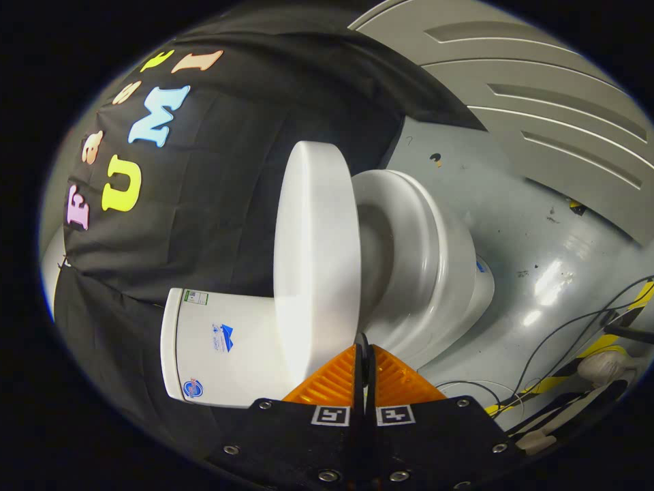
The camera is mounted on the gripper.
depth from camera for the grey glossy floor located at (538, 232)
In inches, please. 14.2in.
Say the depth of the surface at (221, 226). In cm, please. Depth: 99.6cm.
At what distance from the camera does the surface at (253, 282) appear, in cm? Roughly 114.3cm.
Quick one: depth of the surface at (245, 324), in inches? The depth is 19.1in.
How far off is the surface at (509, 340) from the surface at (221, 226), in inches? About 47.2in.
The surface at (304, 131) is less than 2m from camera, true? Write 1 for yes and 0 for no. 1
